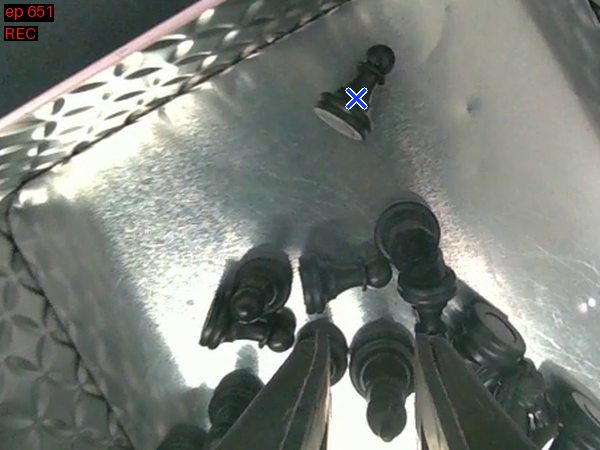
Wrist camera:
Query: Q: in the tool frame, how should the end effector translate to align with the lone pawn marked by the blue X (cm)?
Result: left by 0.4 centimeters, up by 3.5 centimeters
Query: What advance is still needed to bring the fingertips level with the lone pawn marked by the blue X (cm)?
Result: 5.3 centimeters
